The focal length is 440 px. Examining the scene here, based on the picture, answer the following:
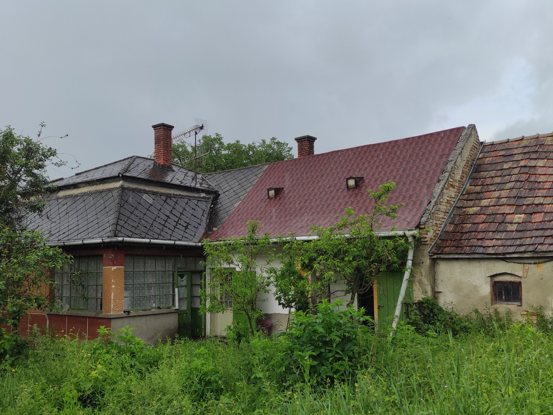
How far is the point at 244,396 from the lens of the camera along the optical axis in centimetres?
523

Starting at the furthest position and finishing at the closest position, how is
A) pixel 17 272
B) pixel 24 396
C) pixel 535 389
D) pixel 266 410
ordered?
pixel 17 272, pixel 24 396, pixel 266 410, pixel 535 389

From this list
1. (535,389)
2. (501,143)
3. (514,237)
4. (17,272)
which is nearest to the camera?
(535,389)

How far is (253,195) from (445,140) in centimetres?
601

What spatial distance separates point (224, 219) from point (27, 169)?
651cm

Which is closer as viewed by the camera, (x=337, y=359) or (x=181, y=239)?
(x=337, y=359)

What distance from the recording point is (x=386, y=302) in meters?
10.3

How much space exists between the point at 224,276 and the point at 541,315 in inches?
263

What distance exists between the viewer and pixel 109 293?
10.7m

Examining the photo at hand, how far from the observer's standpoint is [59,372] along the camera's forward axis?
6.34 meters

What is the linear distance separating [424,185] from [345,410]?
27.2ft

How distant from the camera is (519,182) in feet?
35.9

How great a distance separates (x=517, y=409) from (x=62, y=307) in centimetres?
1125

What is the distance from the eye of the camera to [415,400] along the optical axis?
3.95m

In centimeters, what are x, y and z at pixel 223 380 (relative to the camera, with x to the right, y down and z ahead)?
(-77, 249, 619)

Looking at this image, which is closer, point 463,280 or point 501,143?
point 463,280

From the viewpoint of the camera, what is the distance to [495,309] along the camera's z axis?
31.2 ft

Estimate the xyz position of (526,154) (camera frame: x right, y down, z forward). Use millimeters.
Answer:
(6346, -1317, 11566)

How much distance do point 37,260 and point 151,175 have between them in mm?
6841

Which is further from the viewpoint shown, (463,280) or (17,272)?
(463,280)

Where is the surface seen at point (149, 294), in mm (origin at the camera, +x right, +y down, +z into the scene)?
(-3427, 2355, 11650)

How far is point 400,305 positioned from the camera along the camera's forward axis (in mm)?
9959

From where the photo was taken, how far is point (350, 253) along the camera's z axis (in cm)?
907
